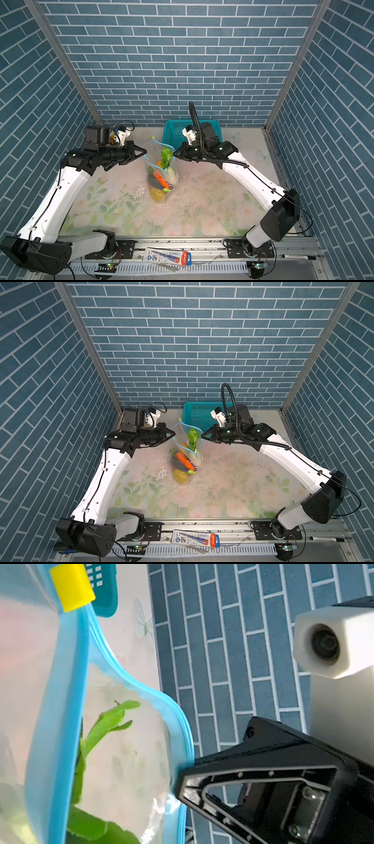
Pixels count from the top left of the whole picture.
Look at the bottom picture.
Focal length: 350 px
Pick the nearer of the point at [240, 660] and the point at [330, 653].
The point at [330, 653].

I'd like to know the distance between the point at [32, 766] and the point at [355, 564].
Approximately 0.796 meters.

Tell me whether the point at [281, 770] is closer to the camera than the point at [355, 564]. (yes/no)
Yes.

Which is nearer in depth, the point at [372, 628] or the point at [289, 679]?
The point at [372, 628].

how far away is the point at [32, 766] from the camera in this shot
Approximately 0.071 meters.

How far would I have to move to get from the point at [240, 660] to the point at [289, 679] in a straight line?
Approximately 0.097 meters.

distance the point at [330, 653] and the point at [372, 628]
Approximately 0.019 meters.

